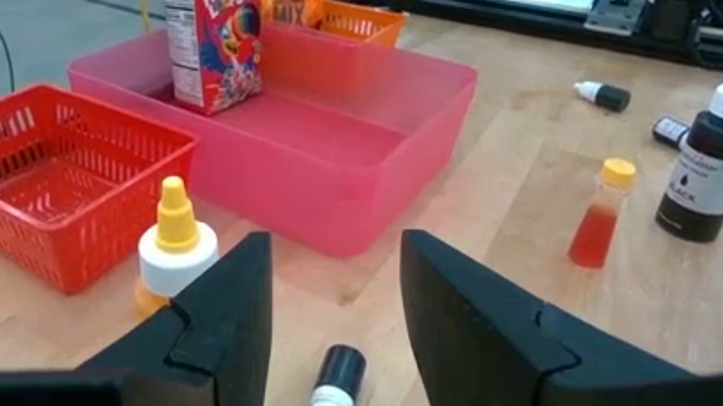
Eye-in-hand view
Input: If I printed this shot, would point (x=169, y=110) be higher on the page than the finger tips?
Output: Yes.
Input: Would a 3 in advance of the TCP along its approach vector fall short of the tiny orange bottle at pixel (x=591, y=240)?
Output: Yes
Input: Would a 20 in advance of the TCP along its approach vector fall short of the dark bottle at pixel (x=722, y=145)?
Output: No
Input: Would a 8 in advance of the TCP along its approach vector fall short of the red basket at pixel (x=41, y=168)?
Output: Yes
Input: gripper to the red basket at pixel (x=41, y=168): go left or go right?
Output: Left!
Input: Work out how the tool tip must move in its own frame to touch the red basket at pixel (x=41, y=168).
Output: In the gripper frame, the offset from the fingertips to the red basket at pixel (x=41, y=168) is 0.182 m to the left, 0.096 m down and 0.283 m forward.
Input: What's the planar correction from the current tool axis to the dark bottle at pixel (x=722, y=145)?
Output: The in-plane displacement from the gripper axis to the dark bottle at pixel (x=722, y=145) amounts to 0.241 m to the right and 0.052 m down.
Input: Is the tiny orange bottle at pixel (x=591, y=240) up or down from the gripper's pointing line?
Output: For pointing at the tiny orange bottle at pixel (x=591, y=240), the required vertical shift in gripper coordinates is down.
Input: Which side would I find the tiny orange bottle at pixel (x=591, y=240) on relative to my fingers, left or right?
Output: From what I can see, right.
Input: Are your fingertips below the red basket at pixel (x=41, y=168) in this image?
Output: Yes.
